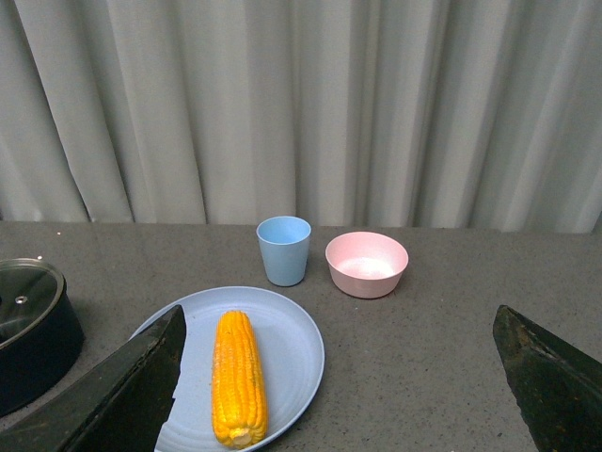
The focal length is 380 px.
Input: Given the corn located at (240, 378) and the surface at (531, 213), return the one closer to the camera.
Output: The corn located at (240, 378).
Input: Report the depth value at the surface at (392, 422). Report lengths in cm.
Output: Around 37.1 centimetres.
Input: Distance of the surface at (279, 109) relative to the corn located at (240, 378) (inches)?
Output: Around 16.8 inches.
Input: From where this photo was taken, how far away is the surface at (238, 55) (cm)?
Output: Around 56.3 centimetres.
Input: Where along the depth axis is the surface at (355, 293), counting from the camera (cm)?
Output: Around 52.8 centimetres.
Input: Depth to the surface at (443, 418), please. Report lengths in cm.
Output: Around 37.3 centimetres.
